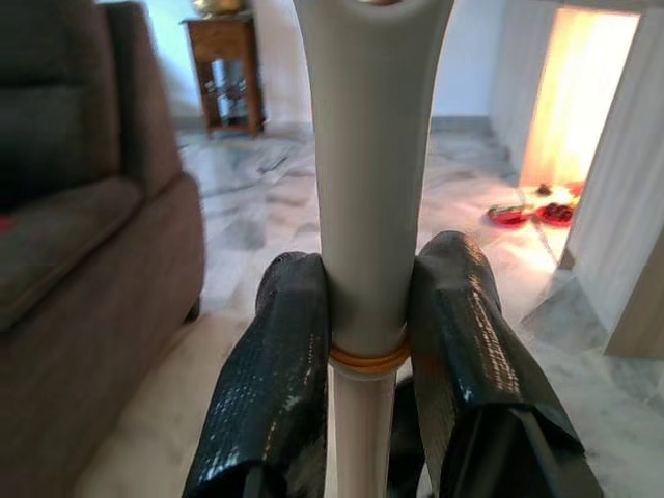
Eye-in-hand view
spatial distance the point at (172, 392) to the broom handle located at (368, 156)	107 cm
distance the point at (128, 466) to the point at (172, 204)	55 cm
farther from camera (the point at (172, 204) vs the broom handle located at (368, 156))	the point at (172, 204)
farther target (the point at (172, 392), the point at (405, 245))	the point at (172, 392)
